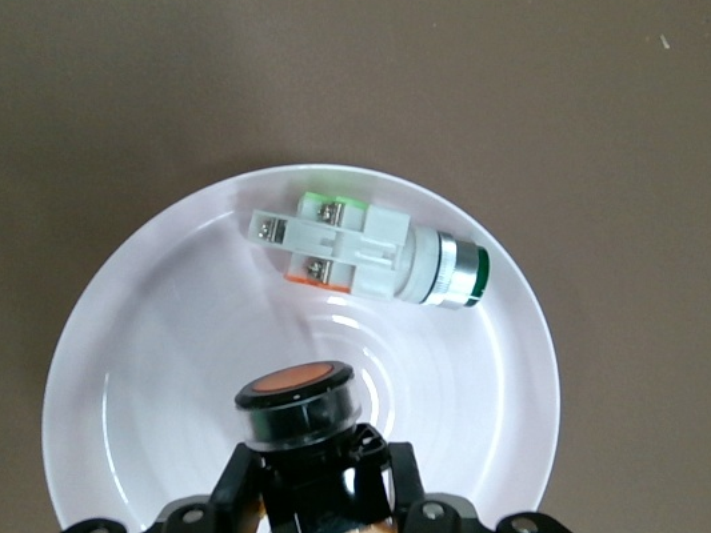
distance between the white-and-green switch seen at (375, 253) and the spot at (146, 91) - 10.1 cm
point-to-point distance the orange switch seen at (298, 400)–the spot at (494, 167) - 12.5 cm
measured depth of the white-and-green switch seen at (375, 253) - 16.3 cm
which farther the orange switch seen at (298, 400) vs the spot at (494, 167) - The spot at (494, 167)
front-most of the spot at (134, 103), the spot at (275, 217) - The spot at (275, 217)
